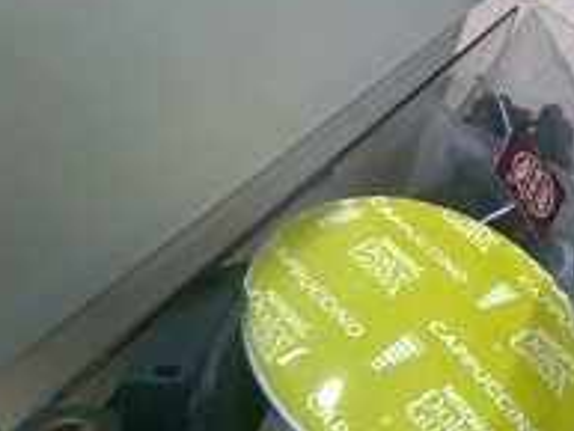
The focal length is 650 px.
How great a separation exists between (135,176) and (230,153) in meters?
0.019

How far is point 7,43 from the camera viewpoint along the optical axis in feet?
0.224

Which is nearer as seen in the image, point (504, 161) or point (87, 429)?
point (87, 429)

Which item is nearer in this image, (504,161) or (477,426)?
(477,426)

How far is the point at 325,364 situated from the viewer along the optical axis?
77 millimetres

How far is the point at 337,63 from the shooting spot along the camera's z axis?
0.390 ft

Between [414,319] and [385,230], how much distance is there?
0.052 ft

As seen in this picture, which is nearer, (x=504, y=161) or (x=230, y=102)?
(x=230, y=102)

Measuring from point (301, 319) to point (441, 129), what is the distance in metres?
0.086

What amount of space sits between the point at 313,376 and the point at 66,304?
33 millimetres

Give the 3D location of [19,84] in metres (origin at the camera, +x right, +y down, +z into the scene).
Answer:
(-0.027, -0.013, 0.071)

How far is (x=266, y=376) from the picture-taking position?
78 millimetres

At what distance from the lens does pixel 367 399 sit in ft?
0.242

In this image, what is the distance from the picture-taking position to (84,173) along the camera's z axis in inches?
3.19

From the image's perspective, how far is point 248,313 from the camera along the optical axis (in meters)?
0.084

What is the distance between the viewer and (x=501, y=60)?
0.567 feet

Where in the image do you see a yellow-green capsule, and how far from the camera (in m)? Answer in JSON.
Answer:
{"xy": [417, 346], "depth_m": 0.079}

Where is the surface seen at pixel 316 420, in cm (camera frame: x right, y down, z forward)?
(0.4, 2.4, 7.3)
